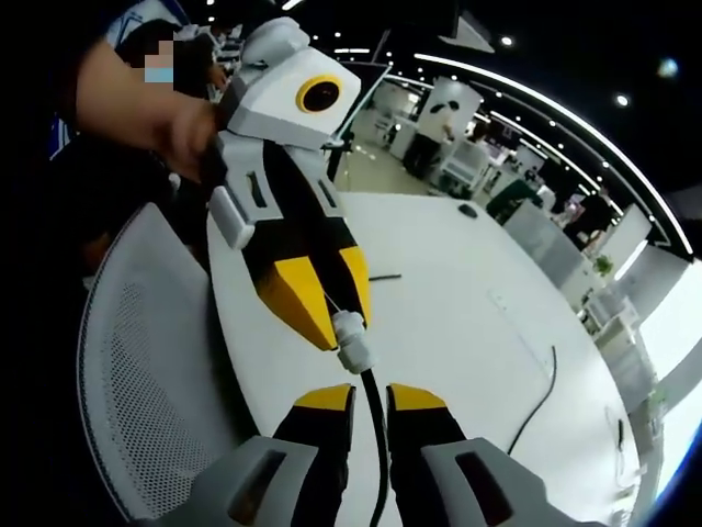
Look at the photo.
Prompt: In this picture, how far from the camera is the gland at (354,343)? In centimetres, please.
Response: About 11.0cm

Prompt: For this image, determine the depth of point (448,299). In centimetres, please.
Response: About 47.8cm

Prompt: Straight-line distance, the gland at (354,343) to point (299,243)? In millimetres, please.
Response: About 56mm

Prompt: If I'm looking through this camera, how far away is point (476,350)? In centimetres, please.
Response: About 39.9cm

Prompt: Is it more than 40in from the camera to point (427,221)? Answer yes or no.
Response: No

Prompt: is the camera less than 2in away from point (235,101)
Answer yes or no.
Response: No

